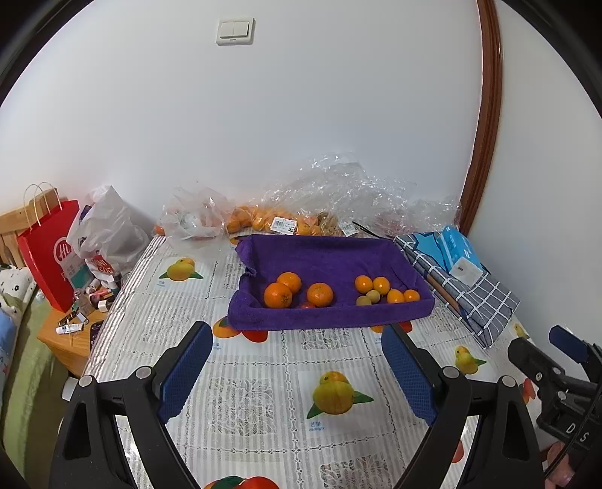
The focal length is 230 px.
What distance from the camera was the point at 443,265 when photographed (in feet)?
1.560

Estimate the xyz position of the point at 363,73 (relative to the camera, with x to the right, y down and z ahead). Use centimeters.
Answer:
(17.1, -48.4, 43.2)

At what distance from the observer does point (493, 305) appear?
1.247 feet

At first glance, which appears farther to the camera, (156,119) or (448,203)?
(448,203)

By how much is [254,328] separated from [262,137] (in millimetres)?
453

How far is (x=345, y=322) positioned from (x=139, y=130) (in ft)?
2.216

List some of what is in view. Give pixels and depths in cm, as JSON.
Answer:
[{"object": "purple tray", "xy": [331, 320], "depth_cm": 33.4}, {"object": "patterned tablecloth", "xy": [263, 361], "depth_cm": 28.4}]

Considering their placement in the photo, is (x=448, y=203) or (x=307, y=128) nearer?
(x=307, y=128)

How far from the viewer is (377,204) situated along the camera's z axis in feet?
2.000

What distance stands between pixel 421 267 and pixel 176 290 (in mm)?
491

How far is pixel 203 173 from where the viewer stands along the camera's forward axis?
1.798 feet

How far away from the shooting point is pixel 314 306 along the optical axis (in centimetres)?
35.4

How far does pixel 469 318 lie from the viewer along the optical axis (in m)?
0.344

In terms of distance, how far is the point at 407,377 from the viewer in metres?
0.079

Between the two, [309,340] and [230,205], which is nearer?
[309,340]

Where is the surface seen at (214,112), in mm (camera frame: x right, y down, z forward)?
(-204, -367, 460)

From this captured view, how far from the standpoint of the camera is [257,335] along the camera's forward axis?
319 mm

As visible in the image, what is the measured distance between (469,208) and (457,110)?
1.155 feet
